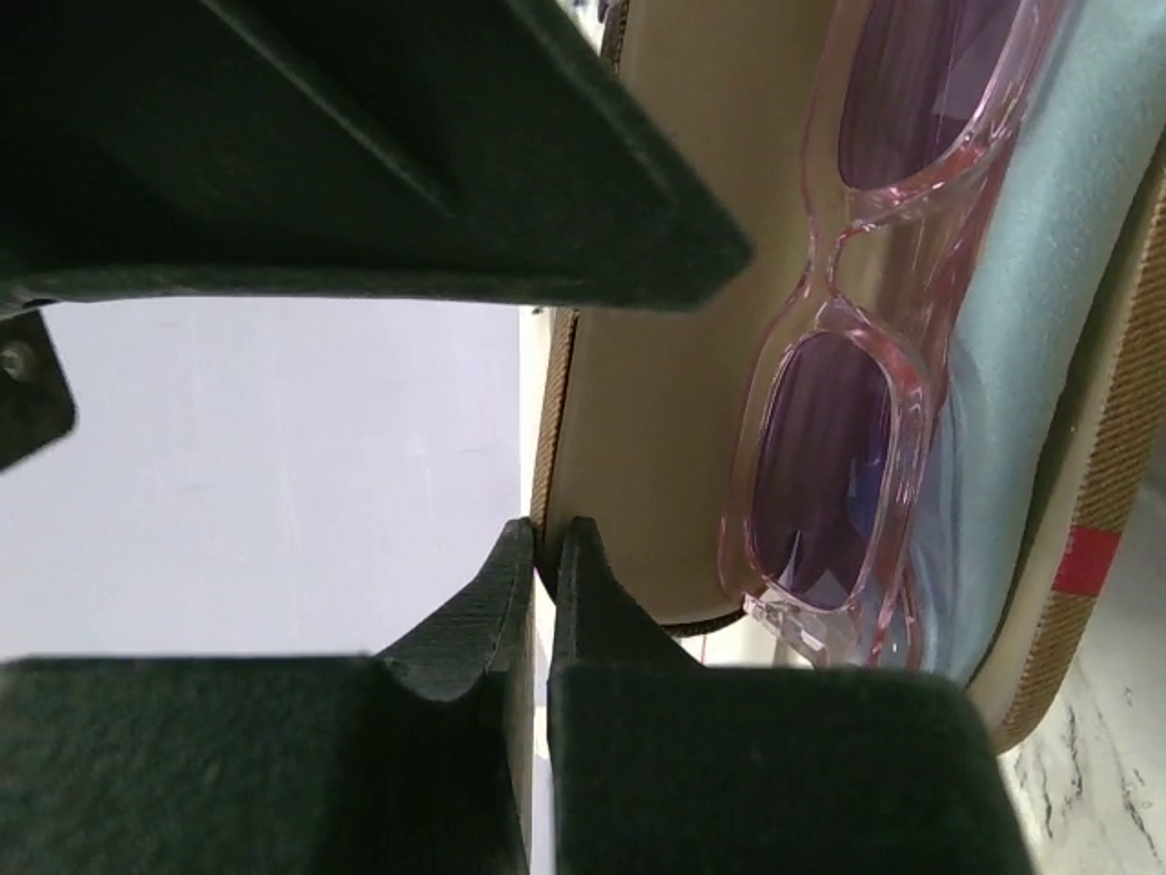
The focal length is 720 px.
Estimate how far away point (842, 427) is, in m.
0.143
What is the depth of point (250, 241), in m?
0.081
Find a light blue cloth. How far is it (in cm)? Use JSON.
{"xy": [1095, 123], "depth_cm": 9.0}
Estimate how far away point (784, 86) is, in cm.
13.8
